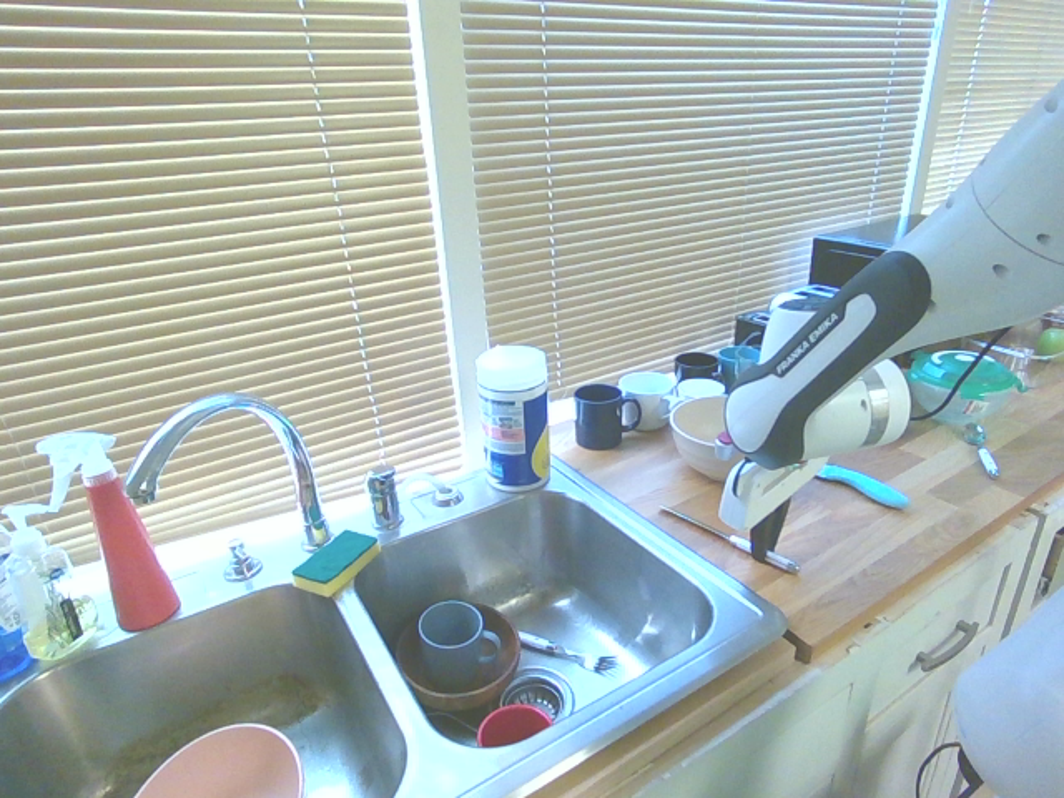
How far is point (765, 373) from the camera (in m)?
0.60
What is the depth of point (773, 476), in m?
0.75
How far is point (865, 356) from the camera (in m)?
0.50
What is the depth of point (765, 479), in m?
0.74
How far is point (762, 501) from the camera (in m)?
0.75
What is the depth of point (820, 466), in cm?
84.4
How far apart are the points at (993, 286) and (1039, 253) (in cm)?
3.3
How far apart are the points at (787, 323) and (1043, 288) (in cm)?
26.0
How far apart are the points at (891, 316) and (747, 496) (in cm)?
30.1
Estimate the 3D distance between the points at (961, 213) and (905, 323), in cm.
8.1
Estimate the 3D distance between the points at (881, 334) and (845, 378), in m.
0.05
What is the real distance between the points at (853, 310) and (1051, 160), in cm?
15.0
